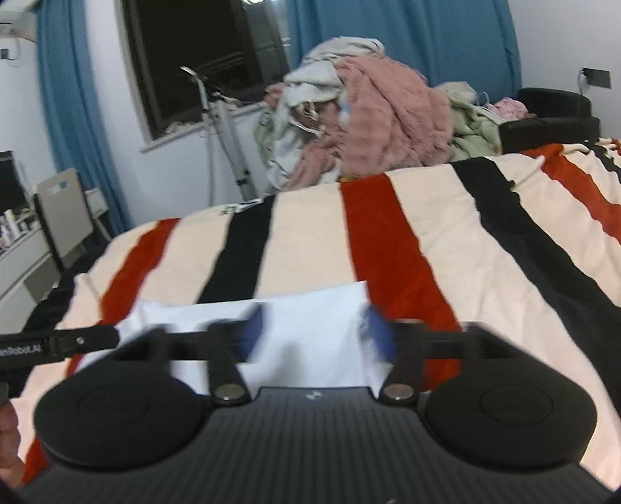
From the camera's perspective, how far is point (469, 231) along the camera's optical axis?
1.107ft

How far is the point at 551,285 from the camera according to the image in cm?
22.8

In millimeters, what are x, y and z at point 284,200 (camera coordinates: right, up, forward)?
(-55, 70, 500)

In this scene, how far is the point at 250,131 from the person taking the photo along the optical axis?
141.5 cm

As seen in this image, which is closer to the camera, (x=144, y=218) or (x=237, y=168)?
(x=237, y=168)

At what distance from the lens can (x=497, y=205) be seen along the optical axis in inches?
14.35

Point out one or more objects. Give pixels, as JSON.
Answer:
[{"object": "desk", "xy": [23, 248]}]

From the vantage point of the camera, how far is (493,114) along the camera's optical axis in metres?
0.977

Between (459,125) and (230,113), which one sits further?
(230,113)

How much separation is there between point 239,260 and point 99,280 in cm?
28.2

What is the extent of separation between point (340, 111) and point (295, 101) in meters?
0.175

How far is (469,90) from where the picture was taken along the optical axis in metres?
1.209

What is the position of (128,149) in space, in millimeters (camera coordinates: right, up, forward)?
(-1186, 578, 1485)

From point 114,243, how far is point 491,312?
0.681m

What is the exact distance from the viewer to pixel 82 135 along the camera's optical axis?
4.185 ft

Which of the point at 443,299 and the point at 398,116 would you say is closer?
the point at 443,299

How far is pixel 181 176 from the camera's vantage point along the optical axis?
158.5cm

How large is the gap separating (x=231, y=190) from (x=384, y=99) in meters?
0.945
